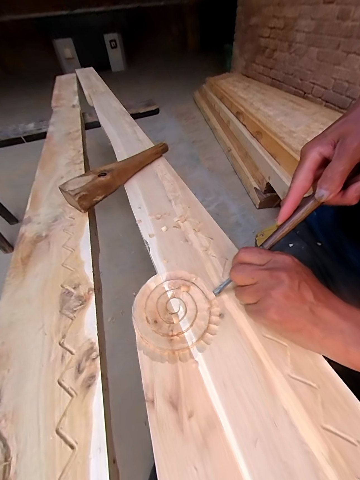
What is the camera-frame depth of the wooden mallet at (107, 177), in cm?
48.7
